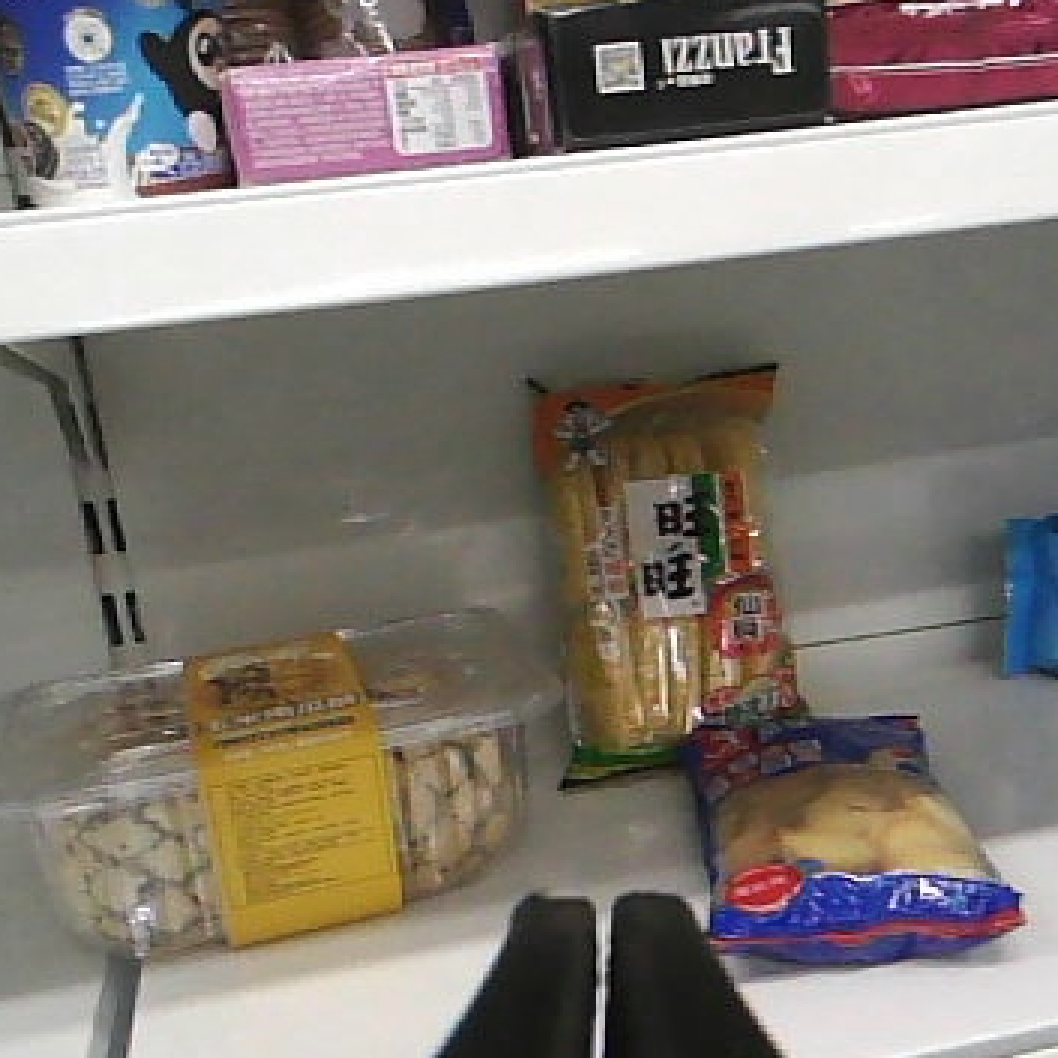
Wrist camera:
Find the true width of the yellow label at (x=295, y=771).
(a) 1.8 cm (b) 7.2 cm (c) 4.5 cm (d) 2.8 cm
b

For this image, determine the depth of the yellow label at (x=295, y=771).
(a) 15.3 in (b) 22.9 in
b

